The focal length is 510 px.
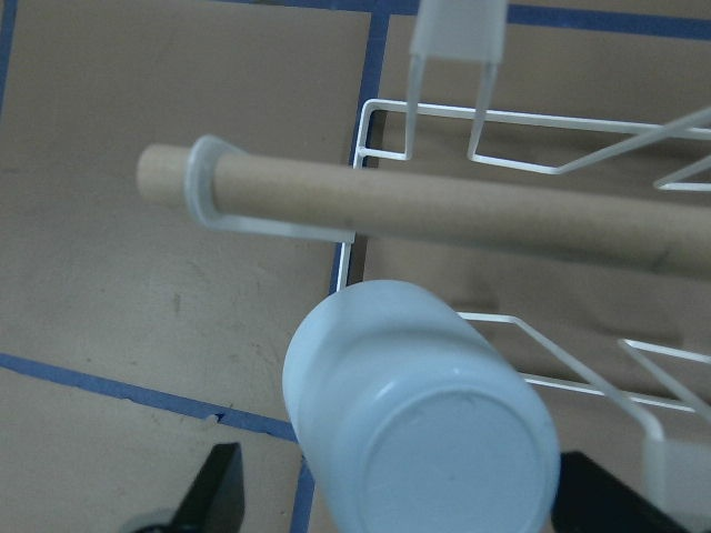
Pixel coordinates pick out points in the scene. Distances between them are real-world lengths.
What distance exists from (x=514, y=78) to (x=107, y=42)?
239mm

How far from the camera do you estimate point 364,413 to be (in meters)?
0.12

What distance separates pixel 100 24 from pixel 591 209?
1.057 feet

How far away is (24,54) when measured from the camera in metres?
0.32

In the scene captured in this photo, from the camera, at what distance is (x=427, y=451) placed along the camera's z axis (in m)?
0.12

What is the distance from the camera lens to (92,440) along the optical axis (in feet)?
1.02

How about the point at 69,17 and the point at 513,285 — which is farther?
the point at 69,17

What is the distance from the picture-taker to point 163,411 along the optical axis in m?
0.30

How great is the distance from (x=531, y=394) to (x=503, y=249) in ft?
0.14

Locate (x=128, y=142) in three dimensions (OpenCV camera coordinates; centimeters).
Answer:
(-13.9, -7.2, 30.5)

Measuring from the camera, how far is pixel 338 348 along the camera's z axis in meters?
0.15

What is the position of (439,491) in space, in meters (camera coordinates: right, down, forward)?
(0.017, 0.052, 0.116)

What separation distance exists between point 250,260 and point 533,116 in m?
0.17

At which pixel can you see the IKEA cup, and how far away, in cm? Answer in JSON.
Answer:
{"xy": [416, 433], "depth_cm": 11.4}

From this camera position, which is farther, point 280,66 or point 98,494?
point 98,494

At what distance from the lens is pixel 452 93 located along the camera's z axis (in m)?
0.27

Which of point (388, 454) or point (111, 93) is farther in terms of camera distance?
point (111, 93)

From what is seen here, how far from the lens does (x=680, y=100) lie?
250mm
